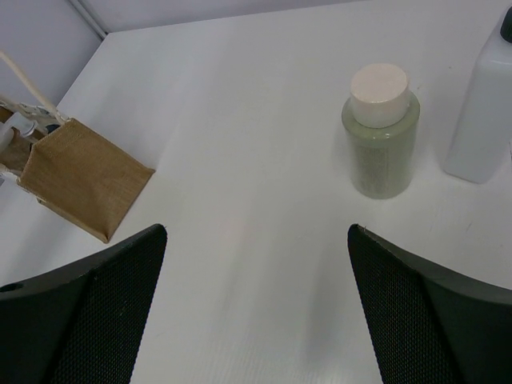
> Can the hand, opened 5 inches, get around the translucent bottle at (381,111)?
Yes
> What's the distance between the bag at (78,175) and the white bottle at (482,135)? Roughly is fine. Say it as you would aloud.
Nineteen inches
> From where this photo was taken, how far away is the translucent bottle at (381,111)? Roughly is fine. Say it as you would aloud.
Ten inches
